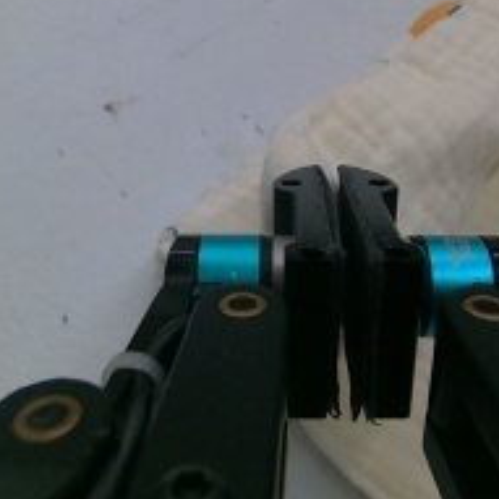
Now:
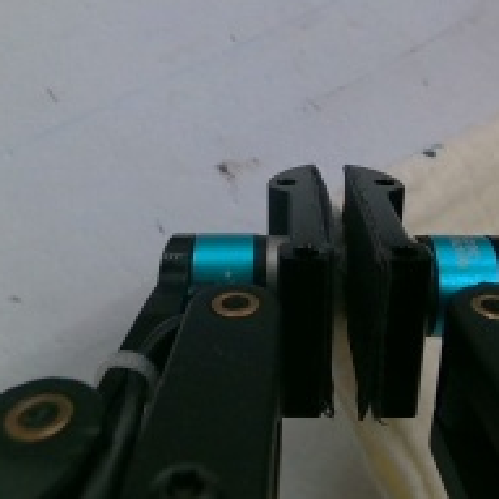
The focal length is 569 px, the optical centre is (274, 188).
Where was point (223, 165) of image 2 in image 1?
[108, 105]
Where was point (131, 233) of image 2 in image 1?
[39, 159]
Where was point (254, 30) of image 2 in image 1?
[136, 11]
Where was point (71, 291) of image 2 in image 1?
out of view
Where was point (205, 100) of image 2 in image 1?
[95, 65]
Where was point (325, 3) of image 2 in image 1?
out of view
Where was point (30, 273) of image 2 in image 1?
out of view
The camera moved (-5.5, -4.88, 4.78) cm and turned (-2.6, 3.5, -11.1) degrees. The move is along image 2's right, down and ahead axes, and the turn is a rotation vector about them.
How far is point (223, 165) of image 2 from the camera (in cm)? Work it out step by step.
Same point in image 1: (108, 105)
Lens distortion: small
Corrected for the turn = (108, 105) rotated by (2.6, -3.5, 11.1) degrees = (90, 42)
Disparity in x = 90 - 223 = -133 px
Pixels from centre = 90 - 274 = -184 px
Depth = (focal length * move right - pixels from centre * move ahead) / disparity = (569 * (-5.5) - (-184) * 4.78) / (-133) = (-3129.5 - (-879.52)) / (-133) = -2249.98 / (-133) = 16.9 cm
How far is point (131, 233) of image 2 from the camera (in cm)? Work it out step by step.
Same point in image 1: (39, 159)
Lens distortion: small
Corrected for the turn = (39, 159) rotated by (2.6, -3.5, 11.1) degrees = (9, 82)
Disparity in y = 82 - 233 = -151 px
Pixels from centre = 82 - 188 = -106 px
Depth = (focal length * move down - pixels from centre * move ahead) / disparity = (569 * (-4.88) - (-106) * 4.78) / (-151) = (-2776.72 - (-506.68)) / (-151) = -2270.04 / (-151) = 15.0 cm
